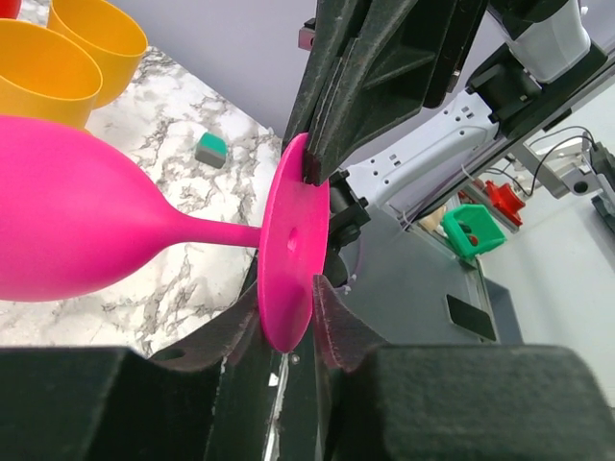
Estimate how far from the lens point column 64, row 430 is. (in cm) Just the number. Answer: 3.0
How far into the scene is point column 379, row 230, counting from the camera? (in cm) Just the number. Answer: 79.2
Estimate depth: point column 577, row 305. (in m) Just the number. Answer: 2.169
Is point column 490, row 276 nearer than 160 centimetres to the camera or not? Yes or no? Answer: no
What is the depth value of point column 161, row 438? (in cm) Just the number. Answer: 4.3
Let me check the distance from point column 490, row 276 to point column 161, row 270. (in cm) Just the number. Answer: 282.4
